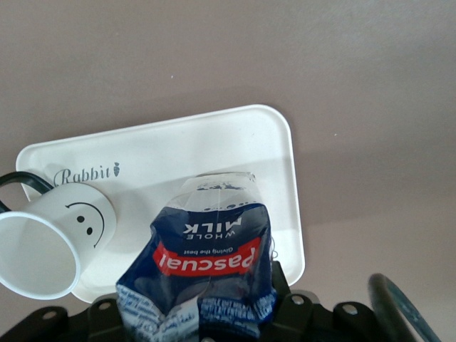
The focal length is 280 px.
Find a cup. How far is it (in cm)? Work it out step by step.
Pixel: (51, 239)
Opposite edges: (58, 187), (58, 297)
Size in pixels = 297 - 187 = 110 px
Physical size ≈ 10.9 cm
Depth = focal length × physical size / size in pixels = 280 × 10.9 / 110 = 27.7 cm
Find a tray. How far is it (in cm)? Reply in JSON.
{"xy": [138, 164], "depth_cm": 29.9}
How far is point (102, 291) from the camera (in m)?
0.361
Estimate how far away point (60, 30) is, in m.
0.266
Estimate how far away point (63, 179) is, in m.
0.311
